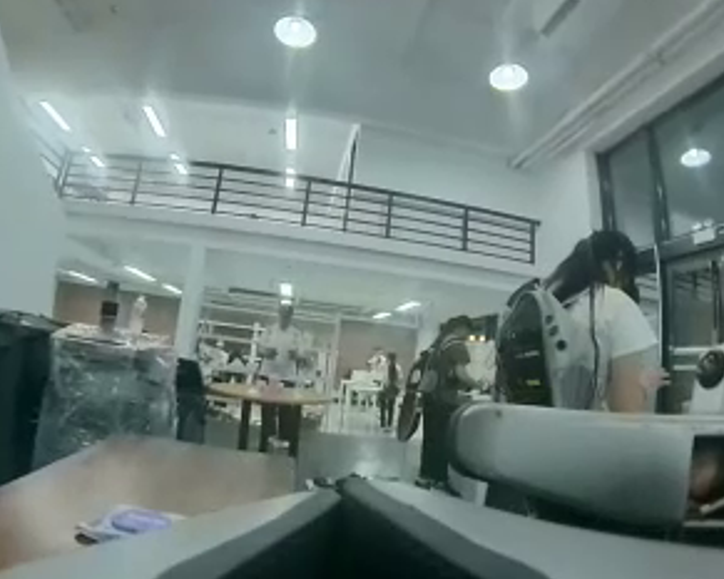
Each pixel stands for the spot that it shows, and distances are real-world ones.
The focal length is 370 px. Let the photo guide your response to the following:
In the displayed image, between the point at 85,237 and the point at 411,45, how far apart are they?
5719 mm

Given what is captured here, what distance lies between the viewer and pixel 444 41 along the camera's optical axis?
5015 mm

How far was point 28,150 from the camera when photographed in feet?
7.245

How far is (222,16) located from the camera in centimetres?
470.0

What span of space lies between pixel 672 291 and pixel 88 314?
31.317 ft

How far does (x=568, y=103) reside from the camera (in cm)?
554.4

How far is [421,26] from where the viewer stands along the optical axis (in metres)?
4.841

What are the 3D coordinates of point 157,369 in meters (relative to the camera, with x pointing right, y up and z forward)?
(-0.986, -0.383, 1.637)

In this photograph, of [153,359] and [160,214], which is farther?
[160,214]

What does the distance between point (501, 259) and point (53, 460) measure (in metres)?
6.292

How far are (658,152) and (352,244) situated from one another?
470.0 cm

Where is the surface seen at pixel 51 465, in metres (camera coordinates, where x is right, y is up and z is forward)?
(-0.702, -0.399, 0.638)

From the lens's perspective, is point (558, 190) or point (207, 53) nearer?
point (207, 53)

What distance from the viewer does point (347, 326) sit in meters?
6.464

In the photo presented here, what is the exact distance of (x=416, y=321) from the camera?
667.3 cm

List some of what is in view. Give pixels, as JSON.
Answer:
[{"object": "pack", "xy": [130, 528]}, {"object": "table", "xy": [8, 542]}]

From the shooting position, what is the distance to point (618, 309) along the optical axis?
0.921 metres

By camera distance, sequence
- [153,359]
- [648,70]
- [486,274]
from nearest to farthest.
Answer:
[153,359] < [648,70] < [486,274]
